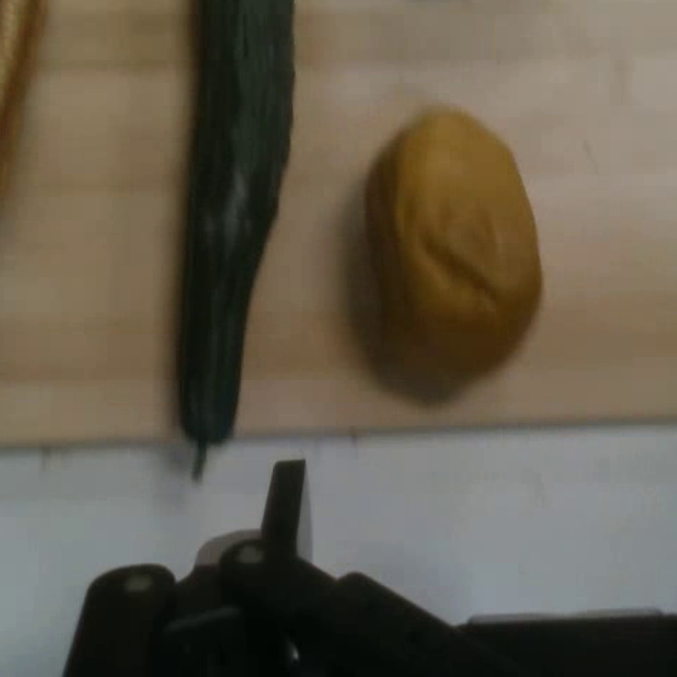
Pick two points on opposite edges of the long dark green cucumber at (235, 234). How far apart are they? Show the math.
True span ~ 3.1 cm
Opposite edges: (183, 231), (267, 236)
Span in the image = sqrt((267 - 183)**2 + (236 - 231)**2) = 84 px
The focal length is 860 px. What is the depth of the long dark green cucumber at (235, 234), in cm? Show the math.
Depth = focal length * true span / span in the image = 860 * 3.1 / 84 = 31.7 cm
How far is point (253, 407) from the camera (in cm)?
32.1
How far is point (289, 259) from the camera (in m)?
0.330
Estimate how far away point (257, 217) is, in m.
0.304
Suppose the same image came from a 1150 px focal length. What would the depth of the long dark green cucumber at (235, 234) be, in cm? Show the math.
Depth = focal length * true span / span in the image = 1150 * 3.1 / 84 = 42.4 cm
